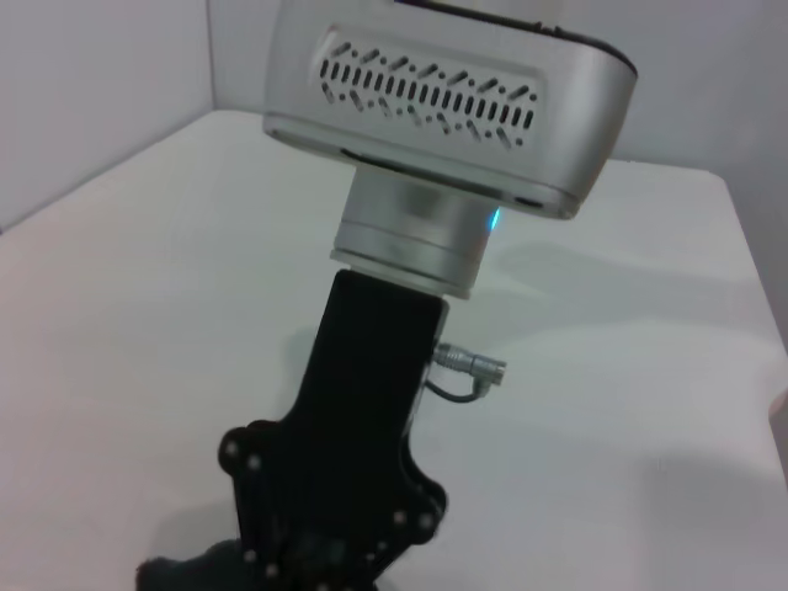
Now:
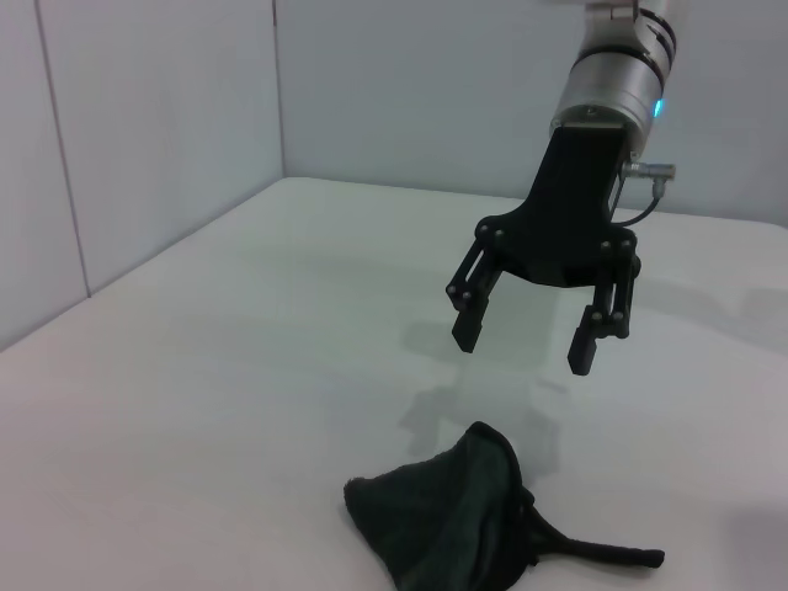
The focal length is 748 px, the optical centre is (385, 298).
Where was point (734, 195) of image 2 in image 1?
[669, 141]
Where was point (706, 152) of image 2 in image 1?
[644, 96]
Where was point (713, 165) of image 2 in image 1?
[650, 110]
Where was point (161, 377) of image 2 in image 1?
[77, 321]
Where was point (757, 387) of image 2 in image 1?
[681, 334]
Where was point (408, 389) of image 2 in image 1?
hidden
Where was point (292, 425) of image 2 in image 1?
[215, 372]
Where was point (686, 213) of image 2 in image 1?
[622, 158]
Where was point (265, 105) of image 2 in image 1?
[193, 31]
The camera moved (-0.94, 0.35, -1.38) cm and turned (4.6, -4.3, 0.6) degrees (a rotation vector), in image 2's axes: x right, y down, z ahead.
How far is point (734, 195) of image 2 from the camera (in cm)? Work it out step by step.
Same point in image 1: (669, 141)
Lens distortion: small
Corrected for the turn = (669, 141) rotated by (-4.6, 4.3, -0.6) degrees = (729, 196)
Shift in x = 729 − 734 = -5 px, too small to triangulate
Depth by eye ≈ 81.6 cm
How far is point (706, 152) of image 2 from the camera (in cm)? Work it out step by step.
Same point in image 1: (644, 96)
Lens distortion: small
Corrected for the turn = (644, 96) rotated by (-4.6, 4.3, -0.6) degrees = (701, 151)
Shift in x = 701 − 706 = -5 px, too small to triangulate
Depth by eye ≈ 80.5 cm
